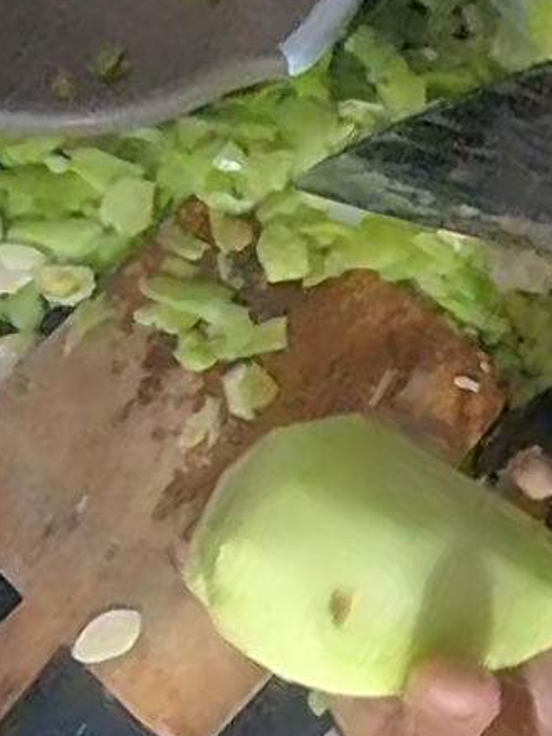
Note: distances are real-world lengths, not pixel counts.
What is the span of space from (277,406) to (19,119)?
0.749ft

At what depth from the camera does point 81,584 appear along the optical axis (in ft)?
2.010

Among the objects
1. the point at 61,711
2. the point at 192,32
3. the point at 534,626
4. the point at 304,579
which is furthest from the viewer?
the point at 192,32

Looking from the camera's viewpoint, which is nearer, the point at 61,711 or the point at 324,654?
the point at 324,654

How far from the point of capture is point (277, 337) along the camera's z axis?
25.22 inches

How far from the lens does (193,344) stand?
642 mm

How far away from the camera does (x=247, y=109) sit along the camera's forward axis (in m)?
0.668

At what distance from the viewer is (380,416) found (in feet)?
2.074

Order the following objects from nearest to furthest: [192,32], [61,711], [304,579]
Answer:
1. [304,579]
2. [61,711]
3. [192,32]

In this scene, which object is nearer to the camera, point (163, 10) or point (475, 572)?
point (475, 572)

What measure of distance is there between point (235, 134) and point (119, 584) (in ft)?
0.944

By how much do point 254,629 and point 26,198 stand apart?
1.559 feet

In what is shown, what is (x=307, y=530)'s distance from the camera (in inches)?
10.67

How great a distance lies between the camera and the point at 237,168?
2.150 ft

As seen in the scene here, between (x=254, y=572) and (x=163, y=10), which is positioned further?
(x=163, y=10)

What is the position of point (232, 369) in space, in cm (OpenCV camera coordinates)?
(-2.7, 0.0, 64.1)

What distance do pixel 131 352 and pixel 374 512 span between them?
0.391 meters

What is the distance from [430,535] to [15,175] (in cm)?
49.8

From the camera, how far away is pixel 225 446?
634 millimetres

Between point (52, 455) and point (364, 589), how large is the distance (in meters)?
0.387

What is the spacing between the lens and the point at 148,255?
65.7 centimetres

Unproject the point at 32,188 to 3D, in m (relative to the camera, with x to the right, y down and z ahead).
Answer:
(-0.163, -0.121, 0.686)

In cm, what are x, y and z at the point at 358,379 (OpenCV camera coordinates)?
(5.0, 0.6, 64.0)
